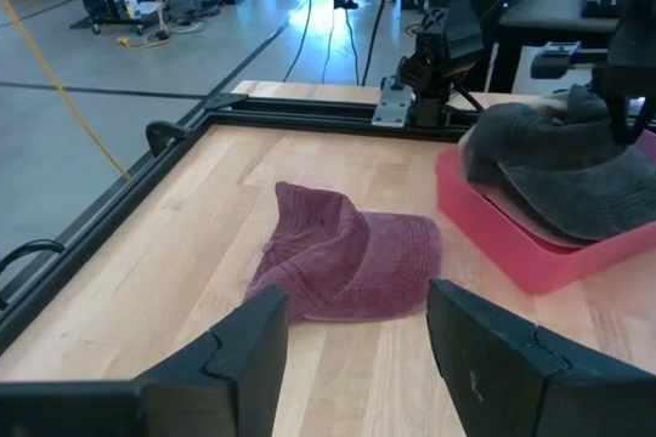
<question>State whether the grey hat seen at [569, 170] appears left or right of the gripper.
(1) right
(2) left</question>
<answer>(1)</answer>
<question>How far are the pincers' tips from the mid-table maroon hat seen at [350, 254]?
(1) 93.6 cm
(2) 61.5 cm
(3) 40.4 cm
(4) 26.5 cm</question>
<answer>(4)</answer>
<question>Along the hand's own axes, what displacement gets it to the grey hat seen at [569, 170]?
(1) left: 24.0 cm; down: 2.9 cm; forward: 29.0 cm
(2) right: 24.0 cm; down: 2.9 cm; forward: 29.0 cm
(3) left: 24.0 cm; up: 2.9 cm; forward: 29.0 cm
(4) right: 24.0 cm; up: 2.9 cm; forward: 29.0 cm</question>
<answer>(2)</answer>
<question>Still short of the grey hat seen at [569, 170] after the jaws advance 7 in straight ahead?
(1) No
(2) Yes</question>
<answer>(2)</answer>
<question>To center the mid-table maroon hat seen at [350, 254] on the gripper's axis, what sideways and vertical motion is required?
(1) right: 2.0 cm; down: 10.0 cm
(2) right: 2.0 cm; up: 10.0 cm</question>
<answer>(1)</answer>
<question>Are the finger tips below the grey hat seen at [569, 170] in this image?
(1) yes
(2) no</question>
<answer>(1)</answer>
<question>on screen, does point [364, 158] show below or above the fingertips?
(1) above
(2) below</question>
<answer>(1)</answer>
